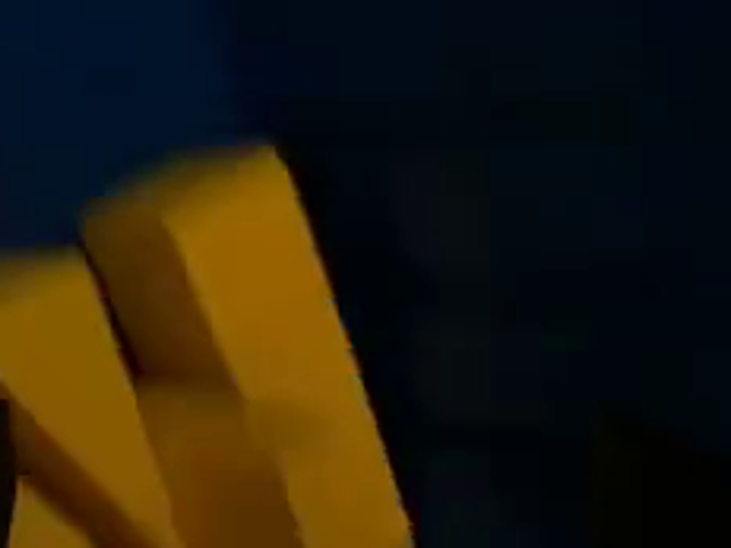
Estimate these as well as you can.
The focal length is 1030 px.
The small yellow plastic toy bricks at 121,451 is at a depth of 16 cm.
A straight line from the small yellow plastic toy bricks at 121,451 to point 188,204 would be 4 cm long.
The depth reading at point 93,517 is 16 cm.
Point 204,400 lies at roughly 17 cm from the camera.
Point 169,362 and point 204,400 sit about 1 cm from each other.
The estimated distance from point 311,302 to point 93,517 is 5 cm.
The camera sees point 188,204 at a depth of 17 cm.
